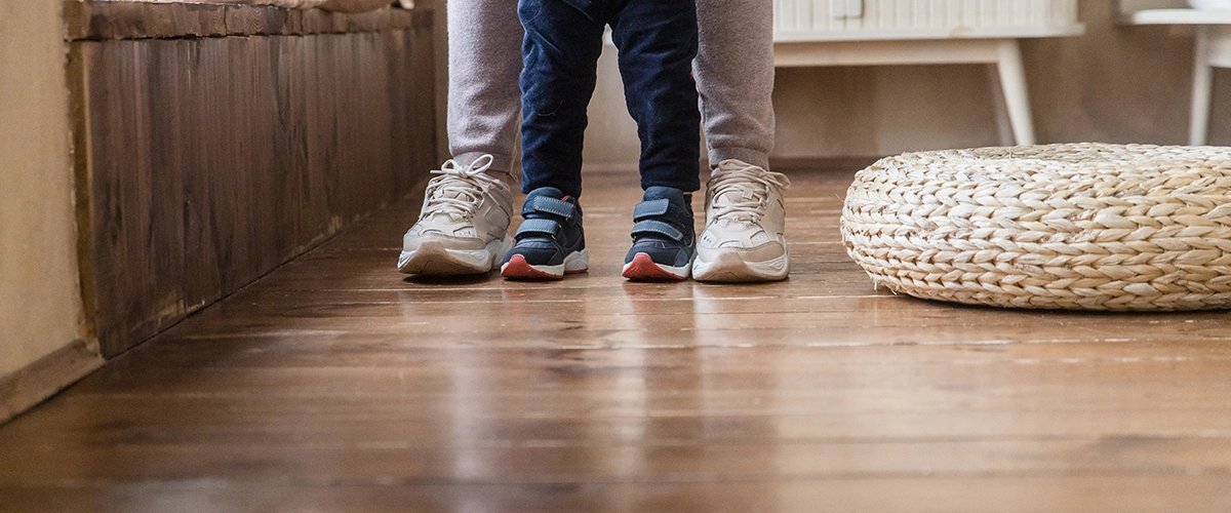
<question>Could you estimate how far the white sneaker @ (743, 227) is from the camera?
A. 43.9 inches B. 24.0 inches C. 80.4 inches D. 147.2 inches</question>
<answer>C.</answer>
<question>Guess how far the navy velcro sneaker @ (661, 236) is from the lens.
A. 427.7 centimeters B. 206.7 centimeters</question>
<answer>B.</answer>
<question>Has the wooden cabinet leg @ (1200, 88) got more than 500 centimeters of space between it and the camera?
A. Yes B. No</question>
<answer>B.</answer>
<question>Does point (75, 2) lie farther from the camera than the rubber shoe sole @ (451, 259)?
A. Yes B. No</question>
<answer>B.</answer>
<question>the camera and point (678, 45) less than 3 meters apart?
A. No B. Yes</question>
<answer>B.</answer>
